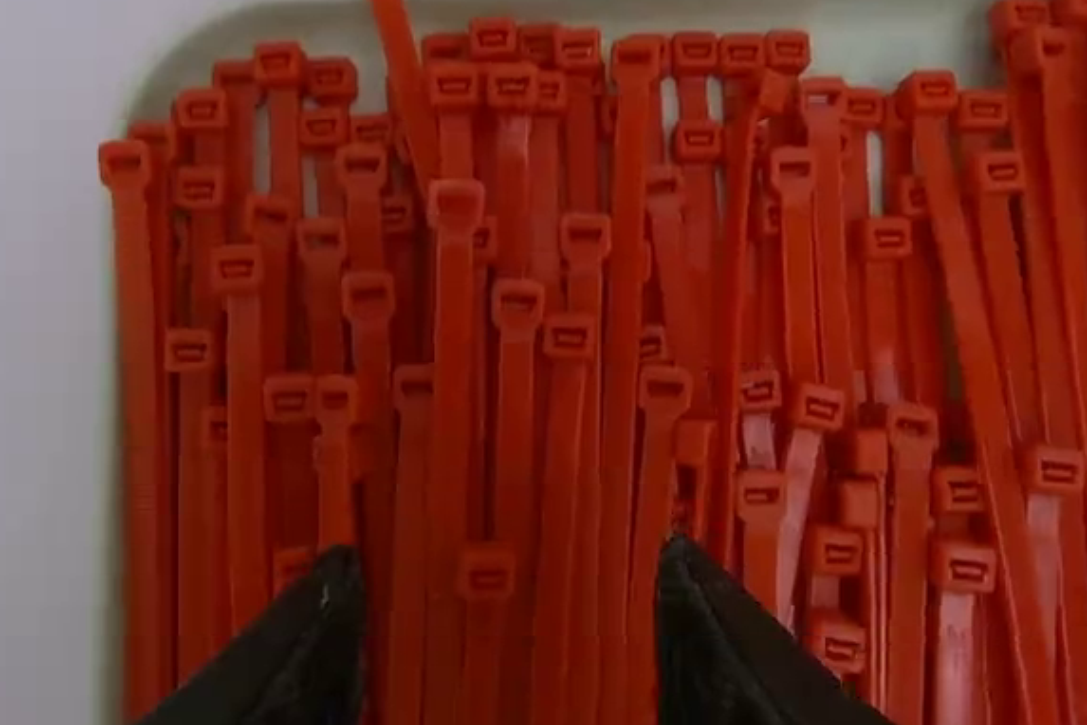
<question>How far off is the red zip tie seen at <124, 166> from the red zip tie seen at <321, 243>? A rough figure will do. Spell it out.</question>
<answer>Thirty-eight millimetres</answer>
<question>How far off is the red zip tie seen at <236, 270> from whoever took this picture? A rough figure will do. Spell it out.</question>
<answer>One hundred twenty-eight millimetres</answer>
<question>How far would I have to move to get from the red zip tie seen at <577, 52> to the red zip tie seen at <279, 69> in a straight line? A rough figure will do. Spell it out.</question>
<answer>Fifty-eight millimetres</answer>
